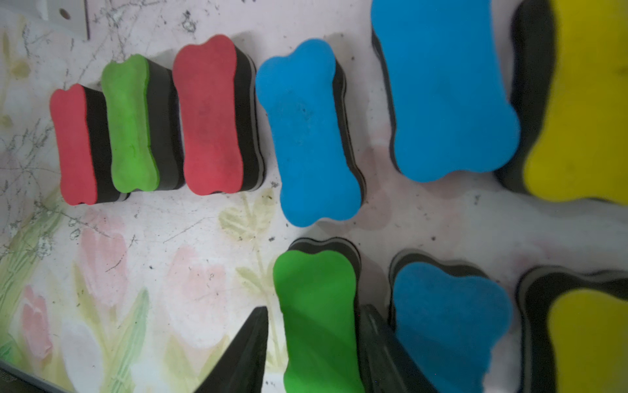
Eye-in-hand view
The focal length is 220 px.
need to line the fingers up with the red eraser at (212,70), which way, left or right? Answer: I'd say left.
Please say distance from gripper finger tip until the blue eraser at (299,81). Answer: Around 95 millimetres to the blue eraser at (299,81).
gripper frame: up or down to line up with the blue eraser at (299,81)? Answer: It's up in the gripper's frame.
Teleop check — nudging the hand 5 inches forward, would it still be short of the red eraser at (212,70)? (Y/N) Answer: N
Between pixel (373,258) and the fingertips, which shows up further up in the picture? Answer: Pixel (373,258) is further up in the picture.
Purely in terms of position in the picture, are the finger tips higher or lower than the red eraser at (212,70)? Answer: In the picture, the finger tips appear lower than the red eraser at (212,70).
